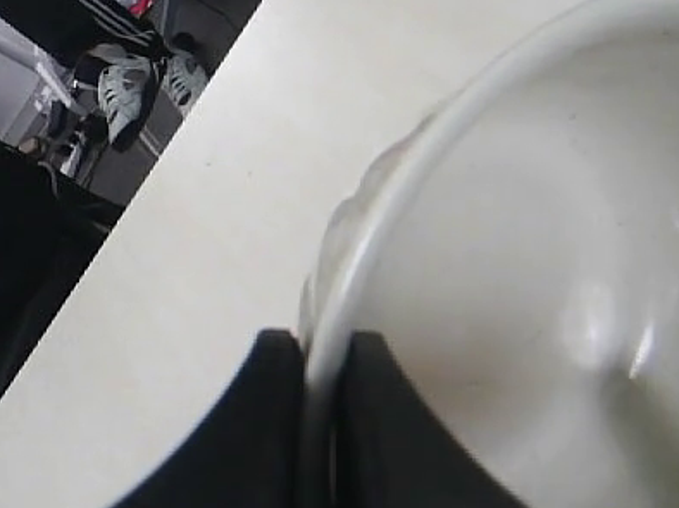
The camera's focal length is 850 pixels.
Is the surface at (109, 338) set back farther from the camera than the cream bowl located at (610, 248)? Yes.
How much distance separates the camera from the surface at (174, 295) in metres? Leave out the unit. 0.548
Give an estimate of the distance between the surface at (109, 338) and the cream bowl located at (610, 248). Give it in metres. Leave out the unit. 0.467
Guess how far the surface at (462, 414) is from the lens. Give it in metres. Leave out the unit. 0.169
If you measured straight from the surface at (426, 291) to the surface at (174, 295) with a ruler, what would you get in metres? Leave out the unit. 0.408
In this photo, does the surface at (426, 291) lie less than 0.1 m from the point the shot was taken from? No.
Tell me how far into the scene the surface at (395, 331) sits, measured from the camera. Give it in metres. Leave out the unit. 0.159
How far from the camera would you say the surface at (47, 73) is in metres? Leave out the unit. 2.753
